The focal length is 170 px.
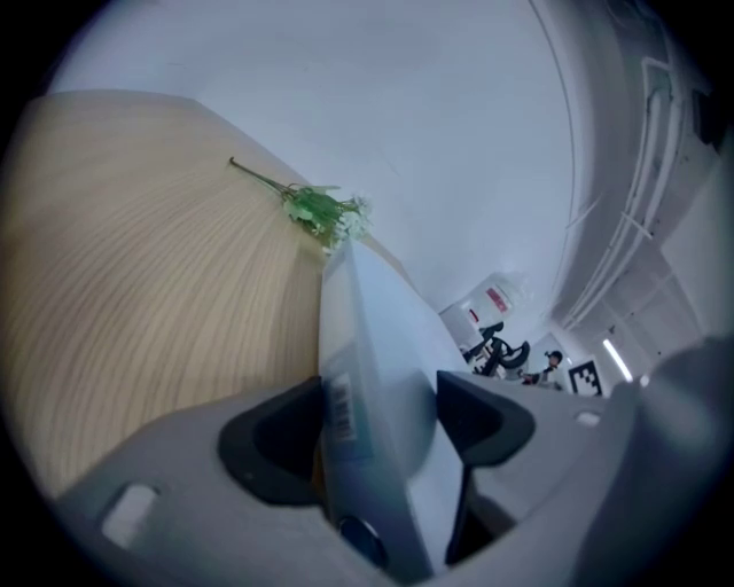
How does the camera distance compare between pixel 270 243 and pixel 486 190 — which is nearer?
pixel 270 243

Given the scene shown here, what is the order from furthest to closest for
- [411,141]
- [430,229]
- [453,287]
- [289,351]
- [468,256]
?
1. [453,287]
2. [468,256]
3. [430,229]
4. [411,141]
5. [289,351]

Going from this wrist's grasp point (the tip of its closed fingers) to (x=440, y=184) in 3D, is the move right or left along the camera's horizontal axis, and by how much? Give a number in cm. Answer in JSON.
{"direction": "right", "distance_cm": 25.4}

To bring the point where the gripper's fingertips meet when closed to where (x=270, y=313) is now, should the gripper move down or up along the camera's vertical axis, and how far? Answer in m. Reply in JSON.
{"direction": "up", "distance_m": 0.036}

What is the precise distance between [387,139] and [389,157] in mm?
60

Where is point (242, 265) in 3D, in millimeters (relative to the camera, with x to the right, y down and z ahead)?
(-112, -22, 125)

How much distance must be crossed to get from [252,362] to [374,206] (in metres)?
0.619

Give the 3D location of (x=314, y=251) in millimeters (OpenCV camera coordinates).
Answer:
(-86, -58, 239)

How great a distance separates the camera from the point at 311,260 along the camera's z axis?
21.8cm

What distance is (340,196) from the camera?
0.534m

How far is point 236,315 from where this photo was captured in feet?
0.323

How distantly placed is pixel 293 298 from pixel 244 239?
7.9 cm

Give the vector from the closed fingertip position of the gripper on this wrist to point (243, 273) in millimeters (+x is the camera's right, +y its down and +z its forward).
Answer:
(-115, -68, 12)

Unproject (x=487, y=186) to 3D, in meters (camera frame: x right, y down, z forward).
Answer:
(0.521, -0.483, 0.634)

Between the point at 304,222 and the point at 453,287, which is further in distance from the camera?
the point at 453,287

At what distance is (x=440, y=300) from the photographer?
45.26 inches

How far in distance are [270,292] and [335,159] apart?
0.516 meters

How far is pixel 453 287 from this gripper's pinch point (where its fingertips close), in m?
1.103

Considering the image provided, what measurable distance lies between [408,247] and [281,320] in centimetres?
71.2

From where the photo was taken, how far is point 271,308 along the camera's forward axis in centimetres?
12.6

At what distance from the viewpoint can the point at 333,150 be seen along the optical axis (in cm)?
42.9

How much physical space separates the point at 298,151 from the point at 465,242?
2.754ft

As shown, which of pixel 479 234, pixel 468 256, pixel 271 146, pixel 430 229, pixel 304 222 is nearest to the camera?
pixel 304 222

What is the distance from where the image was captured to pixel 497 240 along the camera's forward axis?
35.15 inches

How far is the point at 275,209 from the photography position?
0.732 feet

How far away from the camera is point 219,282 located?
0.100 meters
